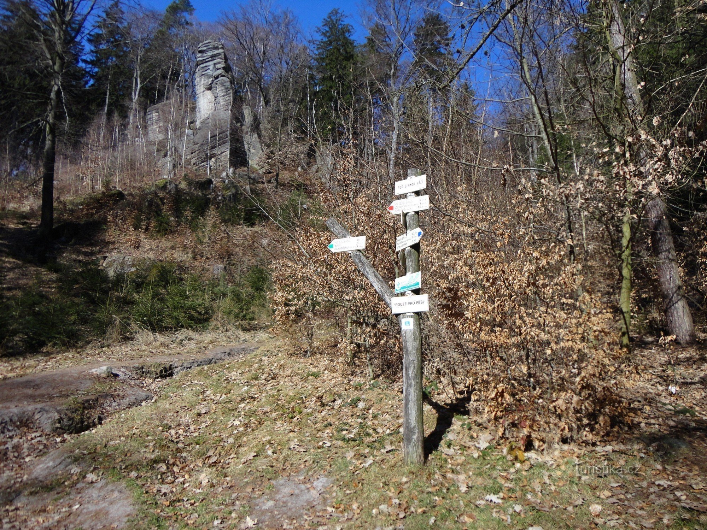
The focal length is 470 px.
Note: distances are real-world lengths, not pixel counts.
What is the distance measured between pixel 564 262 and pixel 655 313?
5.19 metres

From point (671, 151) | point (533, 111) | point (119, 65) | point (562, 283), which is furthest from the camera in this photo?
point (119, 65)

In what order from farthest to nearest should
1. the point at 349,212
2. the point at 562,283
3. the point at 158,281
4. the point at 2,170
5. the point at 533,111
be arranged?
1. the point at 2,170
2. the point at 158,281
3. the point at 349,212
4. the point at 533,111
5. the point at 562,283

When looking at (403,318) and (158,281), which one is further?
(158,281)

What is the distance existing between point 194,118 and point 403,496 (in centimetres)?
3481

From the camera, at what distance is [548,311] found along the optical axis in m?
4.93

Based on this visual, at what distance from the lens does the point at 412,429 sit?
501 cm

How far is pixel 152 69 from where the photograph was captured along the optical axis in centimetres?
3672

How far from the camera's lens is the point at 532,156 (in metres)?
16.7

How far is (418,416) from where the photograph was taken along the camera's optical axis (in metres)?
5.00

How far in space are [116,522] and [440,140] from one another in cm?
837

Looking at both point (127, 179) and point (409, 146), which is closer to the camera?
point (409, 146)

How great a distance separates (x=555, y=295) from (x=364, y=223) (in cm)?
381

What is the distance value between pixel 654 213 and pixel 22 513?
1036cm

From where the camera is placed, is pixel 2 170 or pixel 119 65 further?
pixel 119 65

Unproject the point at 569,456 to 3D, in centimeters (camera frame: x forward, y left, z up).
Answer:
(483, -224, -199)

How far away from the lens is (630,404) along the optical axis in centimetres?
542

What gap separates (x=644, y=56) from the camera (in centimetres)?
943

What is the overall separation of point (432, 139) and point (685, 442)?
7069mm

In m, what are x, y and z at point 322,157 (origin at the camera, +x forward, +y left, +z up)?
(9.05, 0.61, 2.09)

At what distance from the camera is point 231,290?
15805 mm

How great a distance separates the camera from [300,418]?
283 inches

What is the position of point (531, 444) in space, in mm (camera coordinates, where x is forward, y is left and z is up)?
(5137, -1970, -1985)
